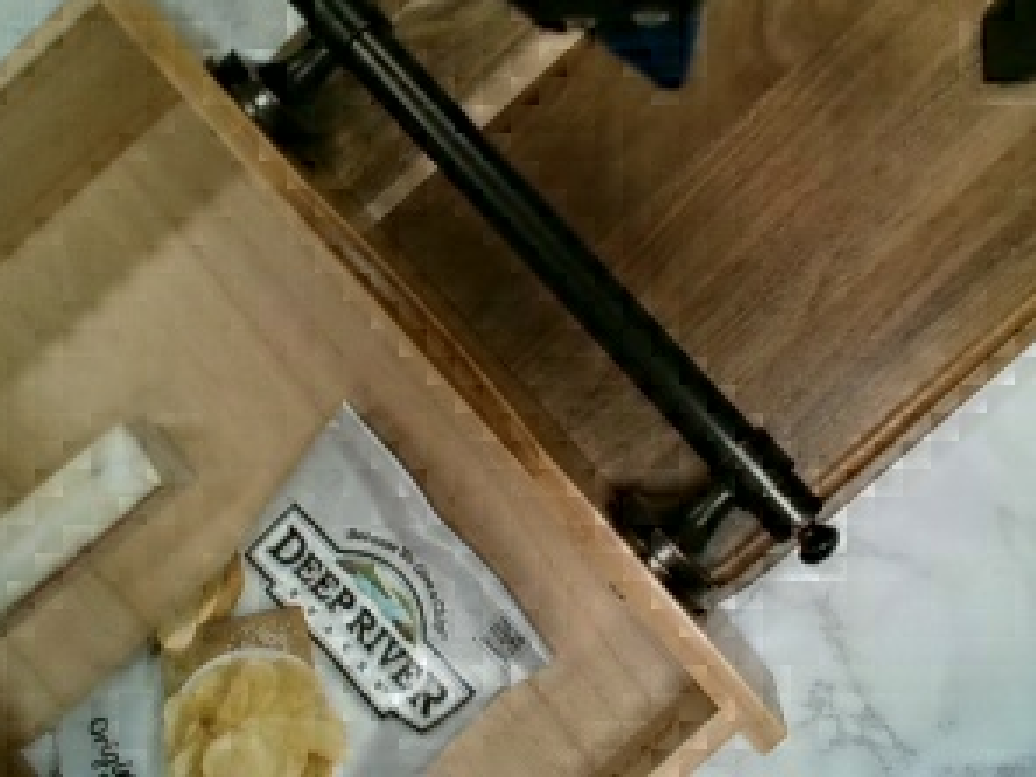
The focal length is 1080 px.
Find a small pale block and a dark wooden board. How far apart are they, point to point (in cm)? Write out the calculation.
Small pale block: at (26, 544), depth ≈ 42.1 cm
Dark wooden board: at (918, 236), depth ≈ 45.0 cm
Difference in the image plane ≈ 37.5 cm
Depth difference = 45.0 − 42.1 = 2.9 cm
Total distance = √(difference in the image plane² + depth difference²) = √(37.5² + 2.9²) = 37.6 cm
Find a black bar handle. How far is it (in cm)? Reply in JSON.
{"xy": [568, 267], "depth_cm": 39.0}
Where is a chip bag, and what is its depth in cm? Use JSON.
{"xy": [302, 635], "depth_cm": 41.0}
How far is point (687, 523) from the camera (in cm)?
37.2
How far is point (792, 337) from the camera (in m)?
0.452
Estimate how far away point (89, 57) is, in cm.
41.7
